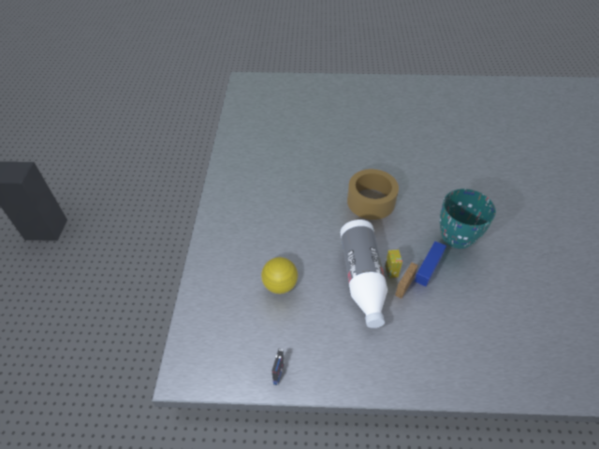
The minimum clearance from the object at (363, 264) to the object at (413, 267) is 2 cm.
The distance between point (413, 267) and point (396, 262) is 3 cm.
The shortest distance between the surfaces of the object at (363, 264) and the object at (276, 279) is 9 cm.
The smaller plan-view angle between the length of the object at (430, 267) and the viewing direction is 32°.
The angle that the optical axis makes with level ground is 49°.
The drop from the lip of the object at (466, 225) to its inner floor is 9 cm.
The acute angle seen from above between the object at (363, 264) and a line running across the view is 86°.
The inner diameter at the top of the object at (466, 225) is 9 cm.
